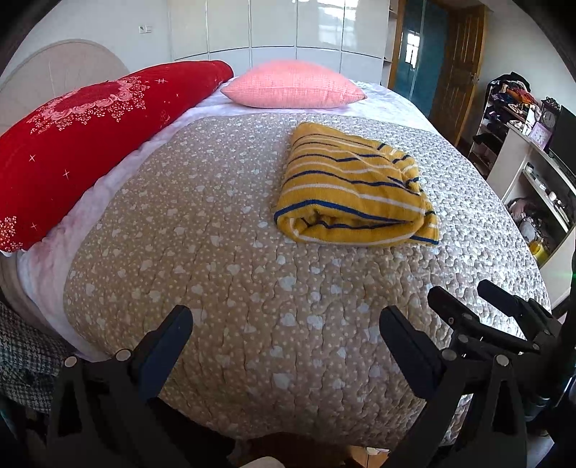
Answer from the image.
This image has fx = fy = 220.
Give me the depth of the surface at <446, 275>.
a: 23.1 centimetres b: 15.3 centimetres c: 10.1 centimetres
a
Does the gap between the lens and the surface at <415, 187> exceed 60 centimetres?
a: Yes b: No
b
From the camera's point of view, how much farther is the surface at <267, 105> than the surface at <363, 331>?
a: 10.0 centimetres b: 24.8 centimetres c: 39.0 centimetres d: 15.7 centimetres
c
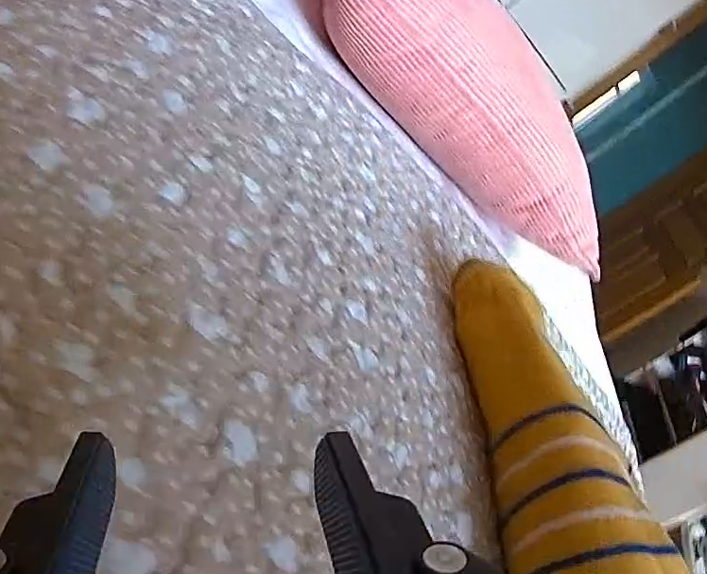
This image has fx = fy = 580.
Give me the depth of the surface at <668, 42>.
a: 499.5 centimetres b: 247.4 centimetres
b
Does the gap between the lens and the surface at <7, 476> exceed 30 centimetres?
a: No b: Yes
a
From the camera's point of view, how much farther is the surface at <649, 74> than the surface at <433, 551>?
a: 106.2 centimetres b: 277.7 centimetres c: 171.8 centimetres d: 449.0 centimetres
b
